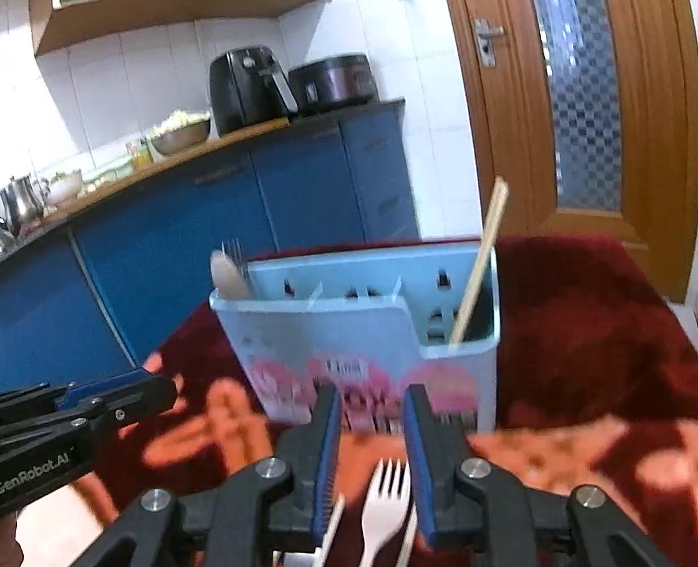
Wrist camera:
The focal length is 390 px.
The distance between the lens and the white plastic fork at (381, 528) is 19 cm.
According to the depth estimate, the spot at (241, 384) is 36 cm from the camera.
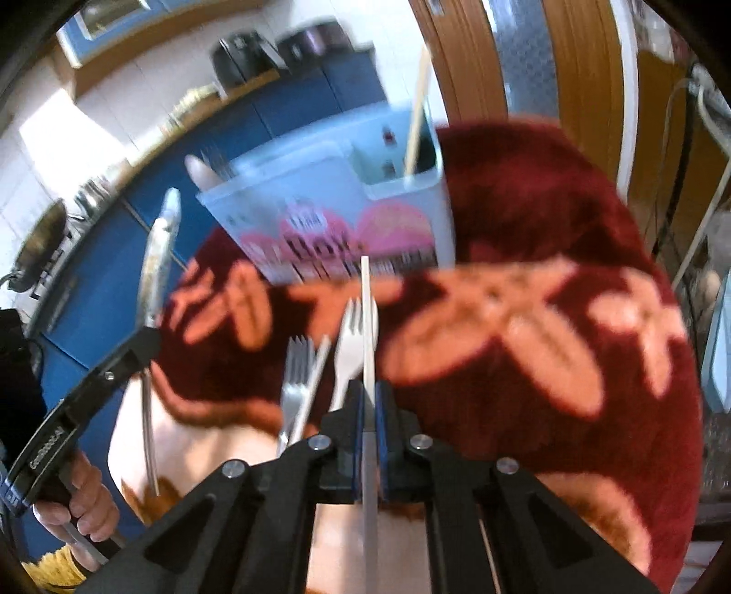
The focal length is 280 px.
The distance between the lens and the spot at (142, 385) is 13 cm.
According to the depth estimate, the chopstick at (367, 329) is 15 cm from the camera.
